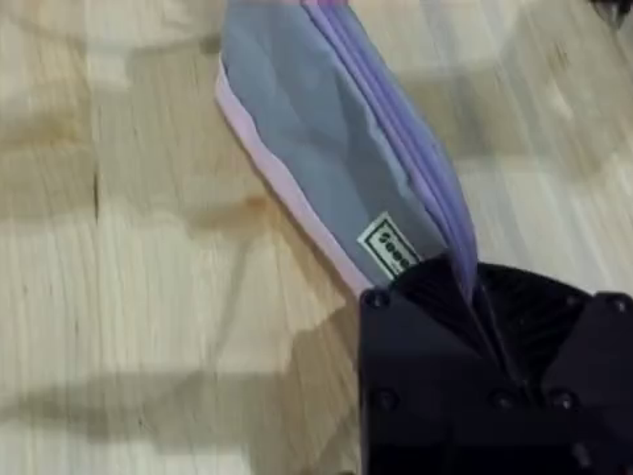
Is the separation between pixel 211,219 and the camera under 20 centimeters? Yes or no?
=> no
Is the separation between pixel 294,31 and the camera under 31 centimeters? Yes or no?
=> yes
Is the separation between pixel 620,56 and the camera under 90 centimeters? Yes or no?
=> yes
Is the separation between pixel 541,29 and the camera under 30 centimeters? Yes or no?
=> no
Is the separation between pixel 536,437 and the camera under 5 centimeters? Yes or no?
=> no
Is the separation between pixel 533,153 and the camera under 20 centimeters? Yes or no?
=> no
